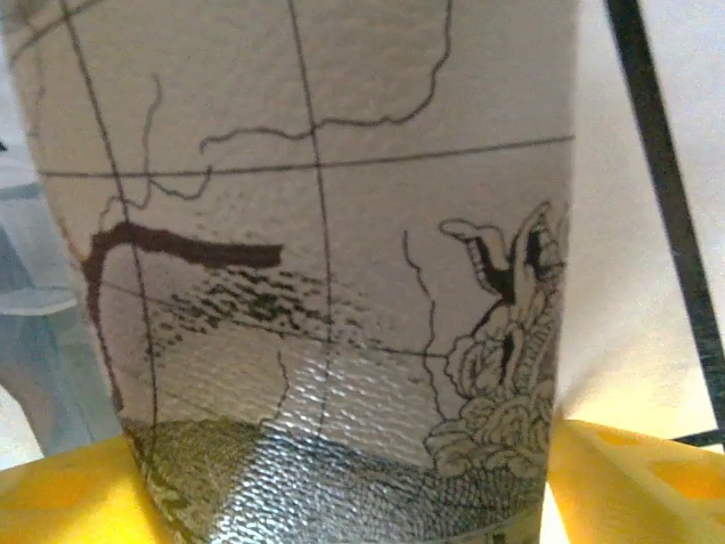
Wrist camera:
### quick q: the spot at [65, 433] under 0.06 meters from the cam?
nope

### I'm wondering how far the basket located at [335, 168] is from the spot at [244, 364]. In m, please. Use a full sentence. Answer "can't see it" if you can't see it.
can't see it

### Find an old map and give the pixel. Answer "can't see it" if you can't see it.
[328, 226]

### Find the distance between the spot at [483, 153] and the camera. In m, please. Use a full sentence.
The distance between the camera and the spot at [483, 153] comes out to 0.060 meters.

